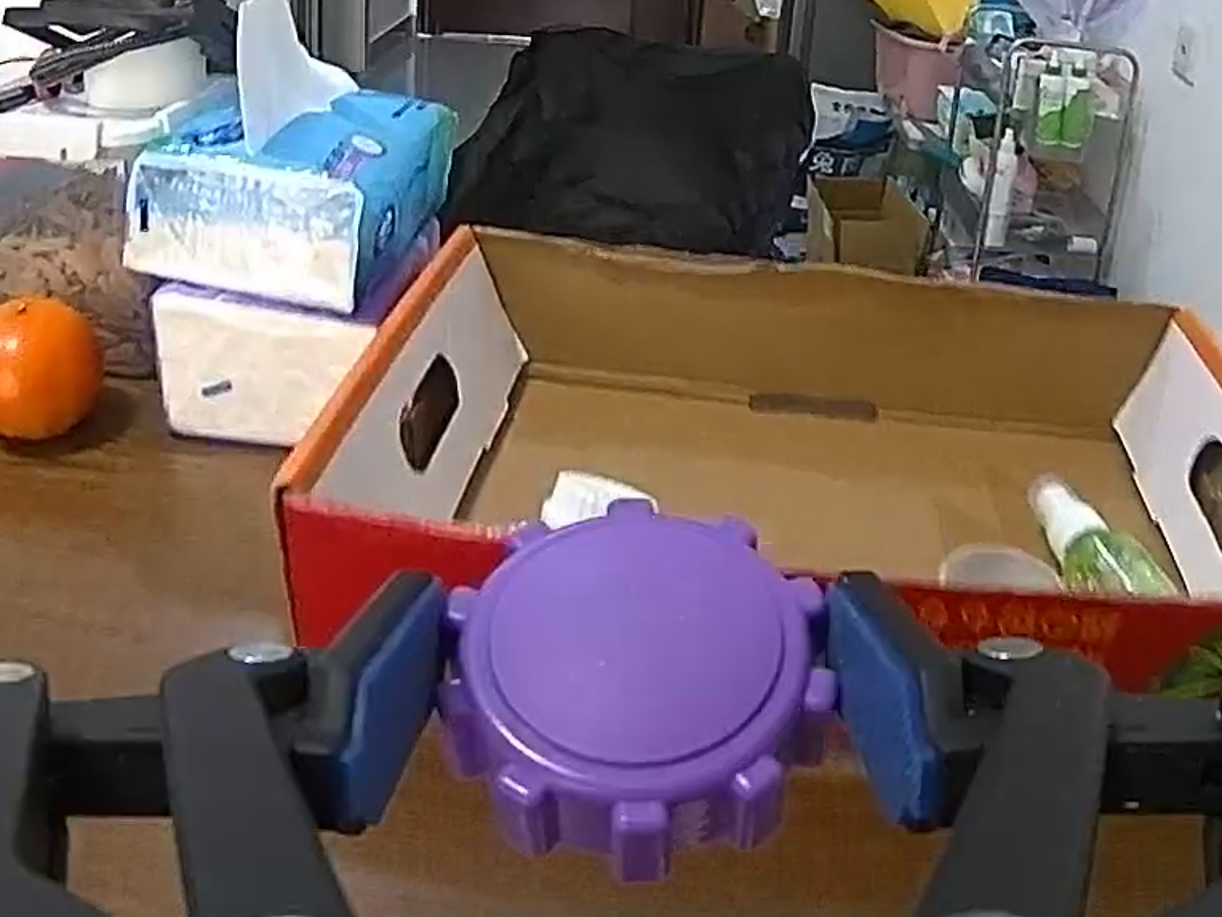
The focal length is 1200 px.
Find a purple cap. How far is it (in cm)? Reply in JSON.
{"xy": [632, 693], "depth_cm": 13.1}
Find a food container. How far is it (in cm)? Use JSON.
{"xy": [47, 173], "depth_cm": 48.0}
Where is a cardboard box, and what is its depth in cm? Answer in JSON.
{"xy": [882, 420], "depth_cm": 53.7}
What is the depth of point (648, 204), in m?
1.747
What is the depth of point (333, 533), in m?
0.323
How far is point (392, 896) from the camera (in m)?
0.281
